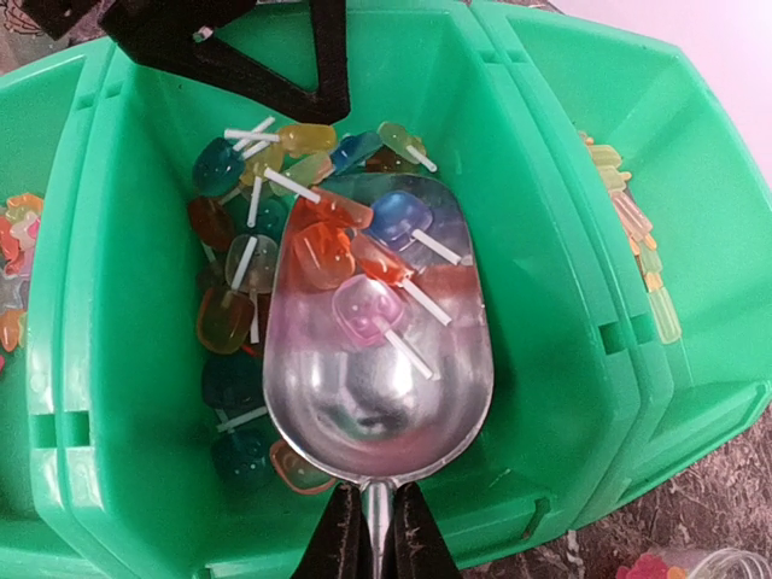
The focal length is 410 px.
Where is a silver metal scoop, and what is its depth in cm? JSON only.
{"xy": [355, 409], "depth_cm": 9.6}
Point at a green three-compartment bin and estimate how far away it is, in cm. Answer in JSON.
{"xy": [601, 410], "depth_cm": 7.8}
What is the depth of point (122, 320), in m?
0.083
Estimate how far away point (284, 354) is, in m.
0.100
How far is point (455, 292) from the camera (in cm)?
11.3
